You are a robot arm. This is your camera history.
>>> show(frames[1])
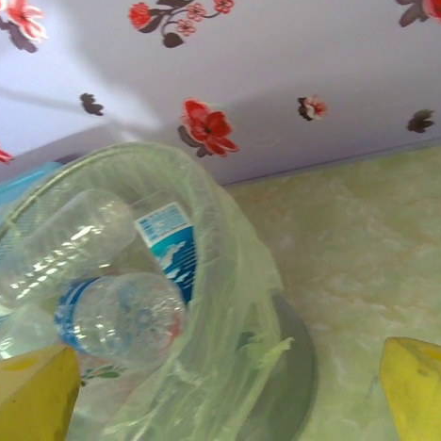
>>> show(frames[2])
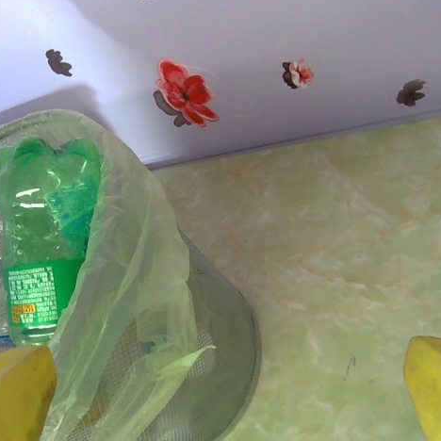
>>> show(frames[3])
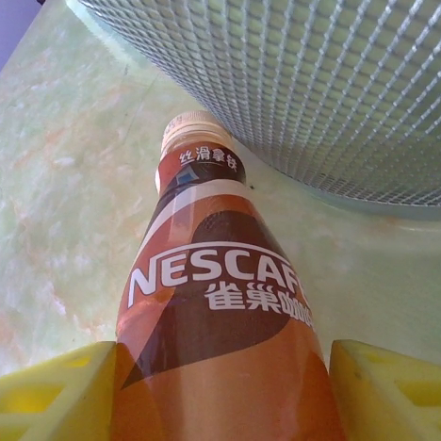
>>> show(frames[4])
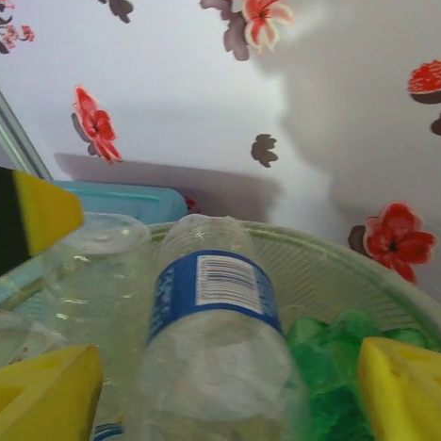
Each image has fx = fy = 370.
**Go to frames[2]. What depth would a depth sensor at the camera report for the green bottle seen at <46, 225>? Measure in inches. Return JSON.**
{"answer_in": 7.8}

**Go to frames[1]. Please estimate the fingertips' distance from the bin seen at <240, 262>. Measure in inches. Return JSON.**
{"answer_in": 5.1}

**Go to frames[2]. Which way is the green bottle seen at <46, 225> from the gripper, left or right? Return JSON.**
{"answer": "left"}

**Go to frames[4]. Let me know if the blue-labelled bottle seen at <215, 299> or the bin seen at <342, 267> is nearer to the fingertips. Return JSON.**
{"answer": "blue-labelled bottle"}

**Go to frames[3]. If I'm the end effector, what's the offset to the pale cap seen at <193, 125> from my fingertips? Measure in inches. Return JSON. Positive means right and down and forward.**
{"right_in": -0.5, "down_in": -1.6, "forward_in": 3.5}

